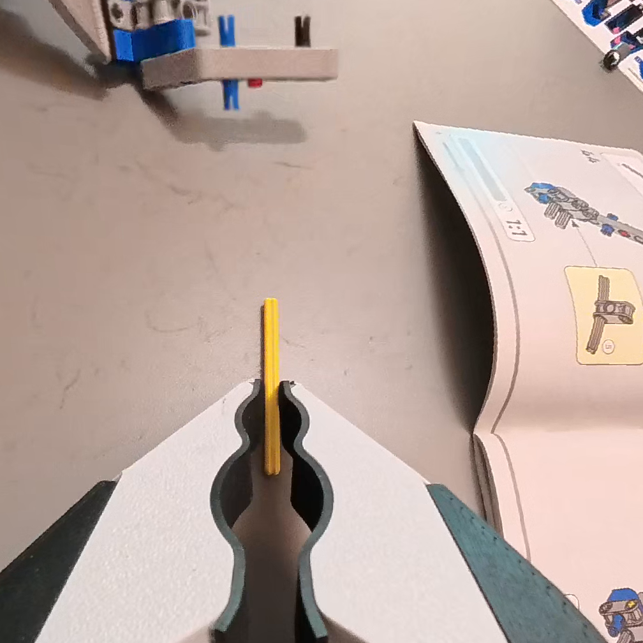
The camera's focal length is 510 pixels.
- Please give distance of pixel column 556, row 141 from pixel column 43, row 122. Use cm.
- Close to 19.6 centimetres.
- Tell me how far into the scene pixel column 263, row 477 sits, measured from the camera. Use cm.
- Approximately 14.1 centimetres.
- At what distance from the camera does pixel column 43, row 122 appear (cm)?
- Close to 17.5 centimetres.
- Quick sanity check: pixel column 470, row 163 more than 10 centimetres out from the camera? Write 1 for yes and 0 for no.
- 1
